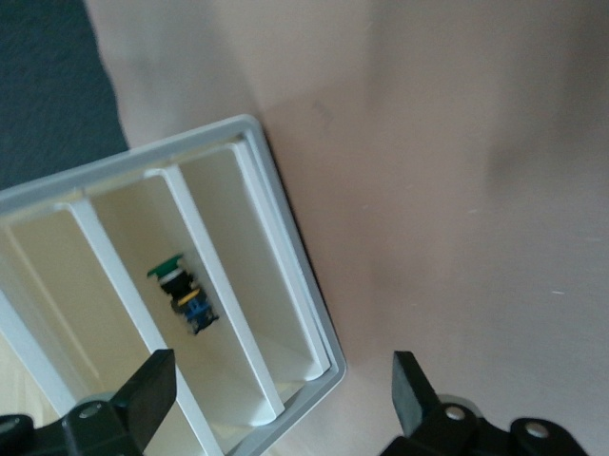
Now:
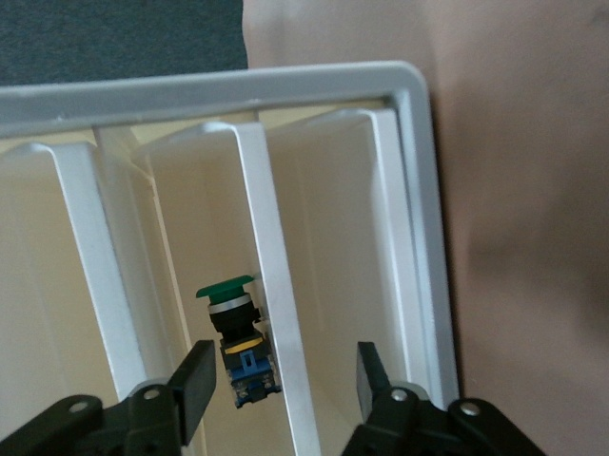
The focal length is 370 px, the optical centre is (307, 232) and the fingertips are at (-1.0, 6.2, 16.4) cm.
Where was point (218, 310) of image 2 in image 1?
[165, 281]
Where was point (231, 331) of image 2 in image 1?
[177, 291]
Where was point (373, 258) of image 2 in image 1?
[256, 228]
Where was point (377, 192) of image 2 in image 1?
[247, 188]
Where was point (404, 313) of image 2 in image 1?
[281, 259]
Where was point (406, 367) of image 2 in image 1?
[295, 302]
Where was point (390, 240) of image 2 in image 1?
[262, 215]
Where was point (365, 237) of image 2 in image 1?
[248, 216]
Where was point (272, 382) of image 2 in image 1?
[212, 314]
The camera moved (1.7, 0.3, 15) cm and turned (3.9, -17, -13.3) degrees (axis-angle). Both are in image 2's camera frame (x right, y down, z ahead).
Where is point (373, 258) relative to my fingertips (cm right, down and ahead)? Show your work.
Same point in image 1: (256, 228)
Lens distortion: small
With the camera's turn undone = (256, 228) rotated by (-3.9, 17, 13.3) degrees = (365, 254)
Parallax in x = 365 - 373 = -8 px, too small to triangulate
Estimated depth ≈ 21.1 cm
Right of the camera = (x - centre x) · depth / focal length = (373 - 307) · 21.1 / 370 = 3.8 cm
Down from the camera = (y - centre y) · depth / focal length = (258 - 232) · 21.1 / 370 = 1.5 cm
Offset = (right, down, depth) - fingertips = (3.8, 1.5, 21.1) - (-1.0, 6.2, 16.4) = (4.8, -4.7, 4.7) cm
If I closed now, would that point be between the fingertips? no
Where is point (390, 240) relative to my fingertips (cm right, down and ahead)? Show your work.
Same point in image 1: (262, 215)
Lens distortion: small, but the point shifts too little to triangulate reliably
Estimated depth ≈ 19.0 cm
Right of the camera = (x - centre x) · depth / focal length = (390 - 307) · 19.0 / 370 = 4.3 cm
Down from the camera = (y - centre y) · depth / focal length = (240 - 232) · 19.0 / 370 = 0.4 cm
Offset = (right, down, depth) - fingertips = (4.3, 0.4, 19.0) - (-1.0, 6.2, 16.4) = (5.3, -5.8, 2.6) cm
If I closed now, would that point be between the fingertips? no
